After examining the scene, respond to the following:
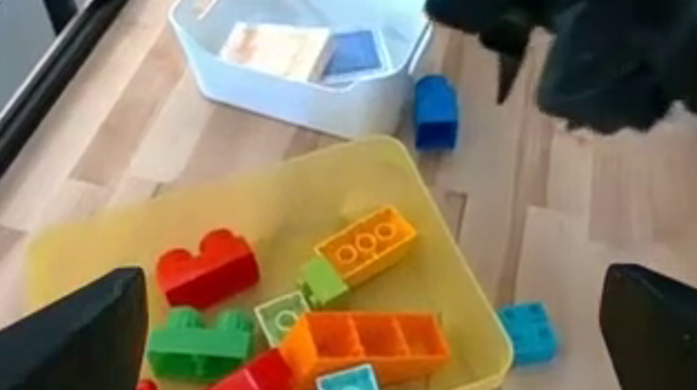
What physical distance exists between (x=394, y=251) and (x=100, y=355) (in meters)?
0.408

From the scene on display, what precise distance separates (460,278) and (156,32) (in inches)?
15.61

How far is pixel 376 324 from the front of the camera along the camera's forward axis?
439 millimetres

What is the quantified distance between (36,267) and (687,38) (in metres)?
0.387

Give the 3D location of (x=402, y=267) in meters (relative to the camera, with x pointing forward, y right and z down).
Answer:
(0.505, 0.037, 0.050)

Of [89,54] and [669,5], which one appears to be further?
[89,54]

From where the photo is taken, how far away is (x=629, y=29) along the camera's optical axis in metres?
0.337

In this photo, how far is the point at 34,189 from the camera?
1.830 ft

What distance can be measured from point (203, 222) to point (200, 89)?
17.1 cm

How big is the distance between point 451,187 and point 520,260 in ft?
0.255

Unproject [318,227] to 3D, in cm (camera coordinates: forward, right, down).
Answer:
(53.0, -2.3, 2.3)

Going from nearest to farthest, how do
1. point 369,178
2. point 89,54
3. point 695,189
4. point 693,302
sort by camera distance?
point 693,302, point 369,178, point 695,189, point 89,54

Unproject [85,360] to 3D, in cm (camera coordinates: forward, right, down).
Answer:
(8.2, -3.0, 1.9)

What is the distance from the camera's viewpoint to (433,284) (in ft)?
1.579

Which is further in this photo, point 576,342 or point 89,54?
point 89,54

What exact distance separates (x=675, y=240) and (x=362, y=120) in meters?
0.241

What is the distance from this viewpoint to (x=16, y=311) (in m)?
0.493

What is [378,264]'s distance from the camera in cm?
48.9

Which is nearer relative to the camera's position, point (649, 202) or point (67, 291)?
point (67, 291)

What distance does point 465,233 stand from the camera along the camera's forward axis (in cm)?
52.5

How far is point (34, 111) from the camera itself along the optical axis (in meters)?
0.599

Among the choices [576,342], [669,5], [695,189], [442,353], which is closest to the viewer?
[669,5]

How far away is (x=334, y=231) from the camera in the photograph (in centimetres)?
52.7
